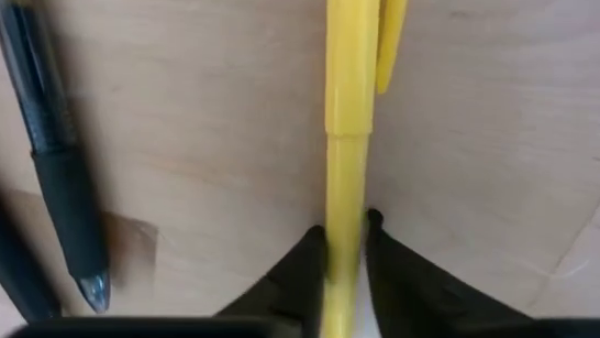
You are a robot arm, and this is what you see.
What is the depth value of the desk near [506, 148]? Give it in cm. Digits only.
9.0

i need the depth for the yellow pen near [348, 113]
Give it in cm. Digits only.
8.5

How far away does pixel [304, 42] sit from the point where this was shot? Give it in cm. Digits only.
9.2

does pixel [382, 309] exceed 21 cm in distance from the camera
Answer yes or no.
no

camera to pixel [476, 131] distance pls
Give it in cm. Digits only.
8.9

